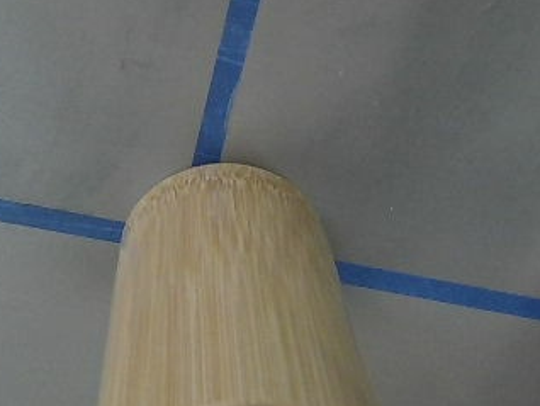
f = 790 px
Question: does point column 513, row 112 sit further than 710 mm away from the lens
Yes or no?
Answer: no

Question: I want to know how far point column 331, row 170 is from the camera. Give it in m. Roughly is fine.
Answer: 0.30 m

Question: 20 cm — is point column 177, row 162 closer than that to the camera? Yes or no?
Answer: no

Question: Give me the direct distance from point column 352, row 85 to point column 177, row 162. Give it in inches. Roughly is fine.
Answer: 3 in

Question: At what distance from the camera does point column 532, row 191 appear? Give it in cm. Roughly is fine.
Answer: 31 cm

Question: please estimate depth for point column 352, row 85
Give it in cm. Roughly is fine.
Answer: 28 cm

